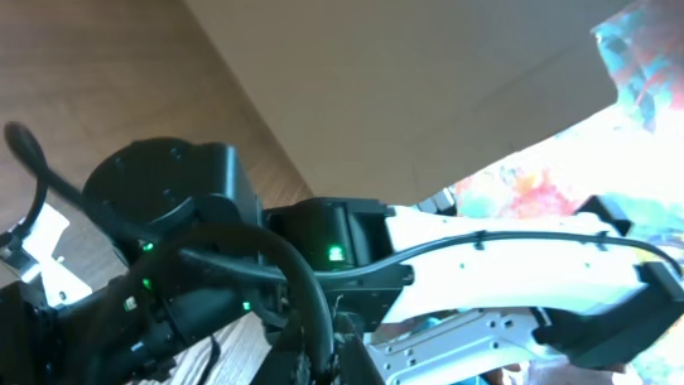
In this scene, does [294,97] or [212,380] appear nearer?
[212,380]

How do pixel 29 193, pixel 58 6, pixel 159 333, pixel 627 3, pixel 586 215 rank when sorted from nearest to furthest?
pixel 159 333, pixel 586 215, pixel 29 193, pixel 58 6, pixel 627 3

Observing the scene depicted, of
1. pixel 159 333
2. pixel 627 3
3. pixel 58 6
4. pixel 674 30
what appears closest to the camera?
pixel 159 333

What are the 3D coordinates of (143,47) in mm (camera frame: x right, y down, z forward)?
(-321, -234, 640)

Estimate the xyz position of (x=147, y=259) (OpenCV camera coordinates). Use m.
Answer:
(-0.086, 0.030, 0.177)

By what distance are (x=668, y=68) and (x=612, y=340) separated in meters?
2.17

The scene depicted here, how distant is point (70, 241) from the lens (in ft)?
1.28

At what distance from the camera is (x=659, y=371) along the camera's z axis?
7.084 ft

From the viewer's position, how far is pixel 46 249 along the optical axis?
252 millimetres

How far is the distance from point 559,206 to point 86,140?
2431mm

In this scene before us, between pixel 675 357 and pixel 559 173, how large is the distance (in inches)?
41.95

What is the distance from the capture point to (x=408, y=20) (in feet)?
2.60

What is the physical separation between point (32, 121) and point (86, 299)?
298 mm

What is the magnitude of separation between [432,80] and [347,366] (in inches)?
32.49

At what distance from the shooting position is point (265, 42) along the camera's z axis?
33.30 inches

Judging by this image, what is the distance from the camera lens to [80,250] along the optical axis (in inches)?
15.62

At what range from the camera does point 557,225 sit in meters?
0.29

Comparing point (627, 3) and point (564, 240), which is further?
point (627, 3)

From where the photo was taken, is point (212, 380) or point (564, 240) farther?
point (212, 380)

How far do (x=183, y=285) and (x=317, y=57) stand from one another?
0.72 metres

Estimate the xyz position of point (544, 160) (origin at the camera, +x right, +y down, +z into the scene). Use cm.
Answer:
(110.9, -17.4, 228.6)

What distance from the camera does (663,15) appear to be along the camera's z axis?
185.2 centimetres

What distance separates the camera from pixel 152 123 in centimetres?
57.7
